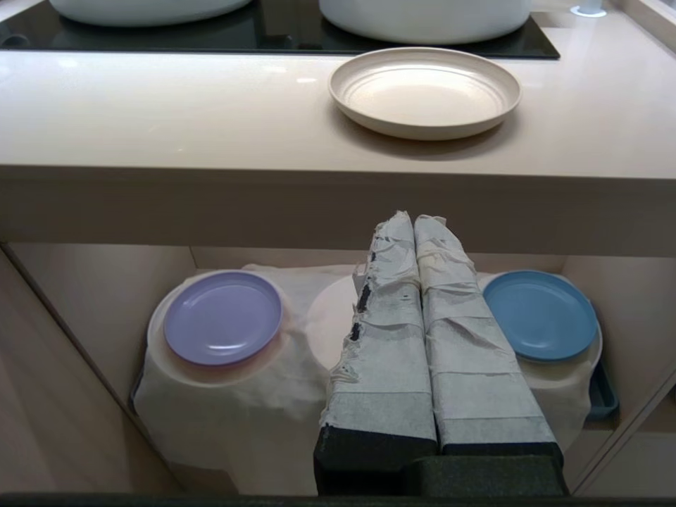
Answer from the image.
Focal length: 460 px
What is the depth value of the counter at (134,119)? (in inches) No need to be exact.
approx. 19 inches
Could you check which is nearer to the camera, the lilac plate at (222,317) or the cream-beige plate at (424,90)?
the cream-beige plate
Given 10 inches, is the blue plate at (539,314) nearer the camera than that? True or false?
false
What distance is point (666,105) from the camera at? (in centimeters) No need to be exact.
approx. 48 centimeters
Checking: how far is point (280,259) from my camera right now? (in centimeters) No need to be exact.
approx. 95 centimeters
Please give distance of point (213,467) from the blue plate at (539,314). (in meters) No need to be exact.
approx. 0.67 meters
